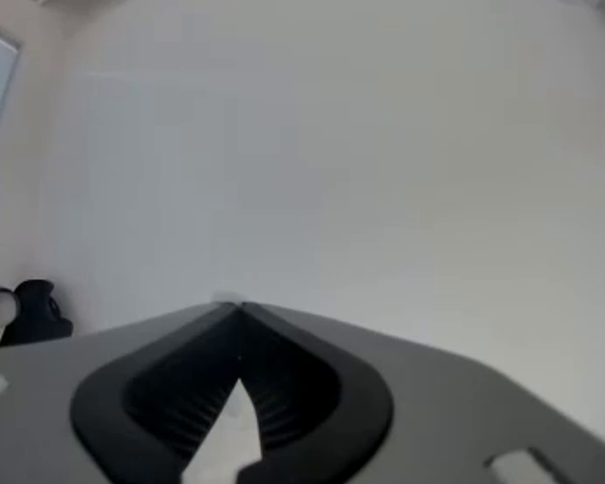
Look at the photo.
Of the spot at (70,278) and the spot at (450,121), the lower depth value goes to the spot at (450,121).
Along the camera's viewing axis, the spot at (401,311) is 0.712 m out.
The spot at (294,86) is at a depth of 0.738 m.
The direct distance between the spot at (401,207) and the spot at (450,121) works out to 0.291 m.
From where the picture was taken, the spot at (401,207) is about 0.706 m away.
The spot at (259,105) appears at a camera distance of 0.754 m.
Taking depth into account, the spot at (259,105) and the spot at (481,102) are 0.689 m apart.
